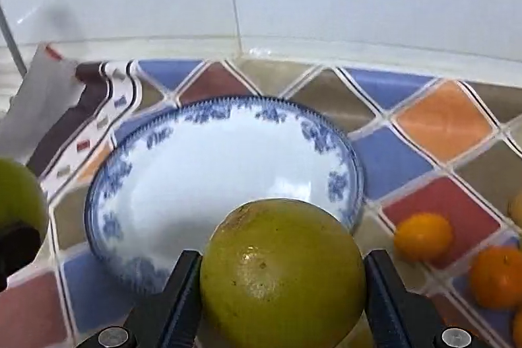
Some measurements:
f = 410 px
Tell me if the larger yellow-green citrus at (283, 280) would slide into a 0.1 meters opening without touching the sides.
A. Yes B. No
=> A
